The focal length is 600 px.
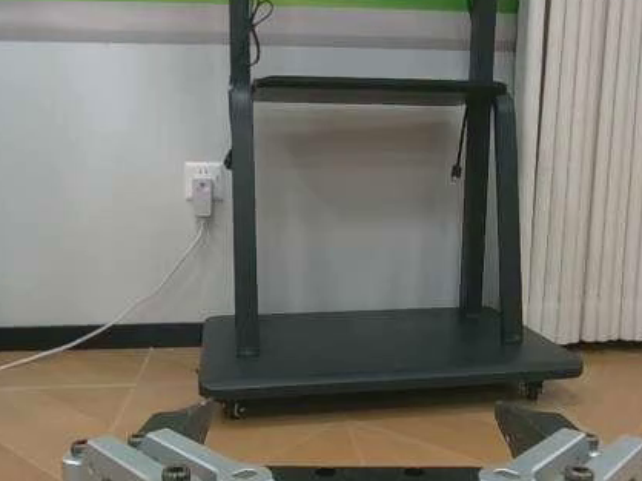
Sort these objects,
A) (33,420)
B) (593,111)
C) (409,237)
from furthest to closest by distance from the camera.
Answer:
(409,237) → (593,111) → (33,420)

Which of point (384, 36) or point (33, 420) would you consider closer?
point (33, 420)

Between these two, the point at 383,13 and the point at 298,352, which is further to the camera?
the point at 383,13

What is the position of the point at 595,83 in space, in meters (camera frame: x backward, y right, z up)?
(-1.301, 0.590, 0.336)

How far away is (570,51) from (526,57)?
0.09 m

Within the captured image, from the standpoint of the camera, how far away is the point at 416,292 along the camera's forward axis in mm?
1468

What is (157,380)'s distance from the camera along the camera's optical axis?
3.968ft

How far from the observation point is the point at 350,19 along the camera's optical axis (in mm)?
1366

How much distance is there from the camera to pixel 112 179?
135.6 centimetres

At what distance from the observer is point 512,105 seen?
1.19 metres

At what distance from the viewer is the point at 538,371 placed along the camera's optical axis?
3.440ft

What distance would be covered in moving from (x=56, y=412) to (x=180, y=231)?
0.49 m

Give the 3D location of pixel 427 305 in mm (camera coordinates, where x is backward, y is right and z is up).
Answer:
(-1476, 264, -161)

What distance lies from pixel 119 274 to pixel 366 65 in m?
0.74

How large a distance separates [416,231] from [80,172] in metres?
0.78

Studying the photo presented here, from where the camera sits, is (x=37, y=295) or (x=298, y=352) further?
(x=37, y=295)

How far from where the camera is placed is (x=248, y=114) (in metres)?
1.12

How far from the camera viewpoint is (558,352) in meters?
1.11

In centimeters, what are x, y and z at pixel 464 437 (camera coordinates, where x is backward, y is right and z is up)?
(-96.4, 23.6, -32.4)

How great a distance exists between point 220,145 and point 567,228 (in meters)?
0.79

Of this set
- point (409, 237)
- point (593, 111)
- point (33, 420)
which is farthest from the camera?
point (409, 237)

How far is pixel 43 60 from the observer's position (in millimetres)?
1305

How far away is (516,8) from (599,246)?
57.7 cm
